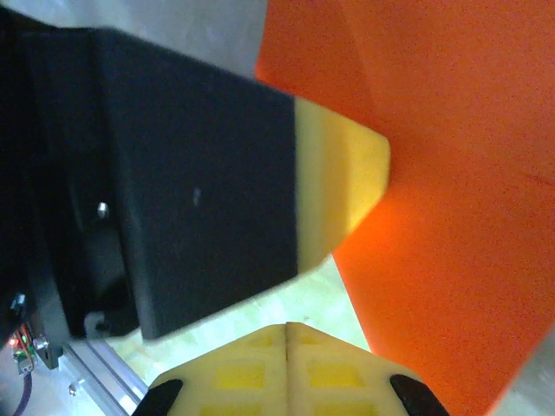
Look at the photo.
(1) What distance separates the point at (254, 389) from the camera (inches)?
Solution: That's 2.4 in.
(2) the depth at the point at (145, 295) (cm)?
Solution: 6.5 cm or so.
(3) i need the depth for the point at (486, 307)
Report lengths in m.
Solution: That's 0.086 m.
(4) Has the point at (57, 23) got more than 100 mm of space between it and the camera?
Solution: Yes.
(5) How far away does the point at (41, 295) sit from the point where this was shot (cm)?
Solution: Roughly 6.7 cm.
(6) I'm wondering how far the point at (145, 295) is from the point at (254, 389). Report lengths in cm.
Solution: It comes to 2.7 cm.
